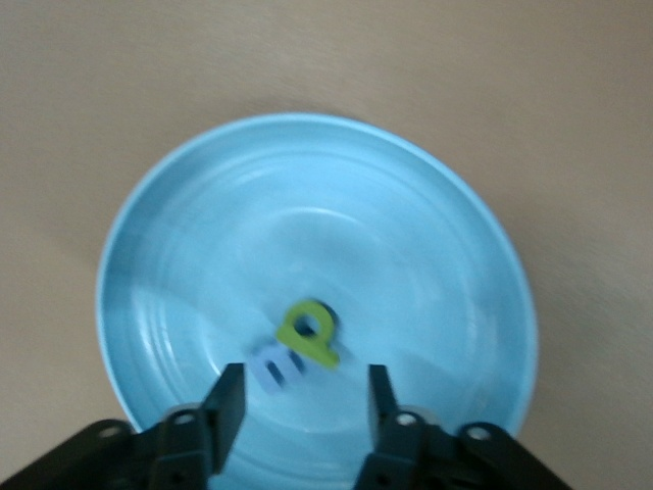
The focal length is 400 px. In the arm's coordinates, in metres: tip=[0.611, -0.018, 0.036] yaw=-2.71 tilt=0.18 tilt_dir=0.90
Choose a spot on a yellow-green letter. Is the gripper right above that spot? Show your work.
Yellow-green letter: at (309, 333)
Spot straight below the gripper: (320, 361)
Error right in the picture ≈ -0.005 m
Error up in the picture ≈ 0.016 m
Picture right, in the arm's axes = (cos(yaw), sin(yaw)) = (cos(-2.71), sin(-2.71)) = (-0.908, -0.418)
Picture up, in the arm's axes = (-sin(yaw), cos(yaw)) = (0.418, -0.908)
Move = error right × picture right + error up × picture up = -0.005 × (-0.908, -0.418) + 0.016 × (0.418, -0.908) = (0.011, -0.012) m
Target = tip + move = (0.611, -0.018) + (0.011, -0.012) = (0.622, -0.030) m
Distance to move = √(0.011² + (-0.012)²) = 0.016 m
Lined up (within 0.02 m)? 0.016 < 0.02, so yes
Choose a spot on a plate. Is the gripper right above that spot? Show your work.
Plate: at (409, 246)
Spot straight below the gripper: (320, 361)
Error right in the picture ≈ 0.043 m
Error up in the picture ≈ 0.060 m
Picture right, in the arm's axes = (cos(yaw), sin(yaw)) = (cos(-2.71), sin(-2.71)) = (-0.908, -0.418)
Picture up, in the arm's axes = (-sin(yaw), cos(yaw)) = (0.418, -0.908)
Move = error right × picture right + error up × picture up = 0.043 × (-0.908, -0.418) + 0.060 × (0.418, -0.908) = (-0.014, -0.072) m
Target = tip + move = (0.611, -0.018) + (-0.014, -0.072) = (0.597, -0.090) m
Distance to move = √((-0.014)² + (-0.072)²) = 0.073 m
Lined up (within 0.02 m)? 0.073 ≥ 0.02, so no
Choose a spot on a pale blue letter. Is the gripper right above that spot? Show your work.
Pale blue letter: at (272, 369)
Spot straight below the gripper: (320, 361)
Error right in the picture ≈ -0.026 m
Error up in the picture ≈ -0.006 m
Picture right, in the arm's axes = (cos(yaw), sin(yaw)) = (cos(-2.71), sin(-2.71)) = (-0.908, -0.418)
Picture up, in the arm's axes = (-sin(yaw), cos(yaw)) = (0.418, -0.908)
Move = error right × picture right + error up × picture up = -0.026 × (-0.908, -0.418) + (-0.006) × (0.418, -0.908) = (0.021, 0.016) m
Target = tip + move = (0.611, -0.018) + (0.021, 0.016) = (0.632, -0.002) m
Distance to move = √(0.021² + 0.016²) = 0.026 m
Lined up (within 0.02 m)? 0.026 ≥ 0.02, so no
